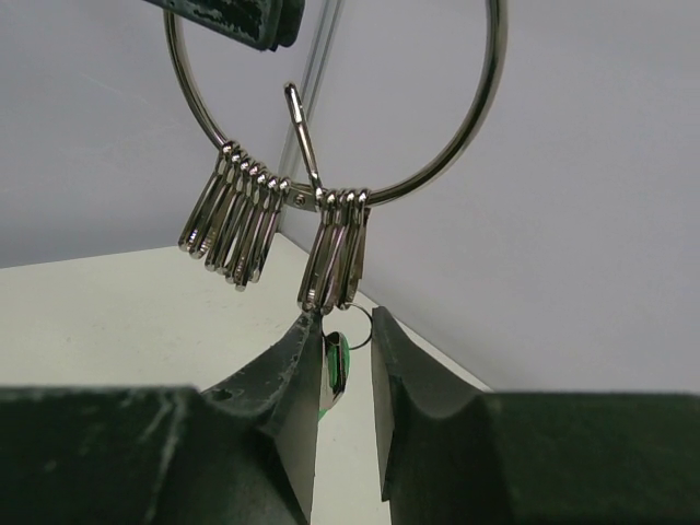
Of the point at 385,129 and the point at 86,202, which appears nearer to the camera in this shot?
the point at 86,202

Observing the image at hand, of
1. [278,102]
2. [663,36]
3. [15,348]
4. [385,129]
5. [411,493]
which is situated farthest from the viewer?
[278,102]

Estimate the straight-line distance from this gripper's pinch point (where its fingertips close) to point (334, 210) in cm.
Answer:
3.9

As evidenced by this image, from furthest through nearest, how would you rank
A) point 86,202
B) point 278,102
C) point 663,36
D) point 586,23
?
point 278,102, point 86,202, point 586,23, point 663,36

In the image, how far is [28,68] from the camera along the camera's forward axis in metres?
0.532

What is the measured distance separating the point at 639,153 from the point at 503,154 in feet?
0.580

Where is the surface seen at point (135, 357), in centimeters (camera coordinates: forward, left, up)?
(51.2, 26.2, -11.1)

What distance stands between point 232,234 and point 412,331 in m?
0.678

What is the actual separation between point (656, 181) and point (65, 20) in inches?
30.72

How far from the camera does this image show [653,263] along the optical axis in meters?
0.555

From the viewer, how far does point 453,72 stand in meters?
0.681

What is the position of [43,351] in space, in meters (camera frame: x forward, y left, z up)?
(0.475, 0.348, -0.097)

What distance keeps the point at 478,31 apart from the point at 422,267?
1.274ft

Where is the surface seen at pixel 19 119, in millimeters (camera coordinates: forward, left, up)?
(551, 435, 191)

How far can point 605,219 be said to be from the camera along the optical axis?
0.582m

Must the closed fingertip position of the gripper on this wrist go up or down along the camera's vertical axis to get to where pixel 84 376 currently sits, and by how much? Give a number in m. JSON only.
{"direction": "down", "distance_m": 0.105}

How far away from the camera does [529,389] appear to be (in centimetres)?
67.8

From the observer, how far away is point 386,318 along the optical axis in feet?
0.427

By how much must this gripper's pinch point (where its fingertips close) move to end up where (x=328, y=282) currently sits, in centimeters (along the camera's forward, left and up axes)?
(-1.6, 0.6, 1.2)

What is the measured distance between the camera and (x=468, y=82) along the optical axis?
66.8 cm

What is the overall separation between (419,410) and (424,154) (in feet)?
2.346

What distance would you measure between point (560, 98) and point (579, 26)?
92mm

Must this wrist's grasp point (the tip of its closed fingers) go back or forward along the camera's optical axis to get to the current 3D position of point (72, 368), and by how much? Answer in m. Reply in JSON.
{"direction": "forward", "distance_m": 0.320}

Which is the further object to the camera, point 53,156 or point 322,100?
point 322,100

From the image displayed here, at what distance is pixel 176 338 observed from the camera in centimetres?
56.3

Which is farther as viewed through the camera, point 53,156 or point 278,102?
point 278,102

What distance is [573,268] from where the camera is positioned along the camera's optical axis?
61.5 cm
